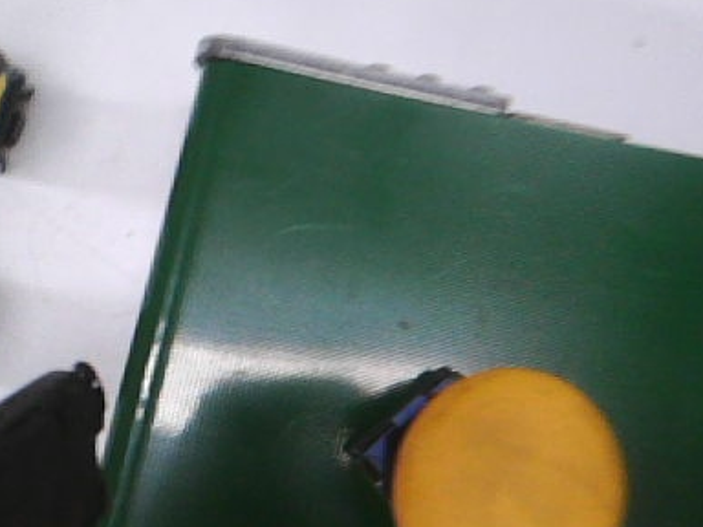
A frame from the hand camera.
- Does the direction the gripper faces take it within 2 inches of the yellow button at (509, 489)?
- yes
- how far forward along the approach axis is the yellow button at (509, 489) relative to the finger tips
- 1.0 inches
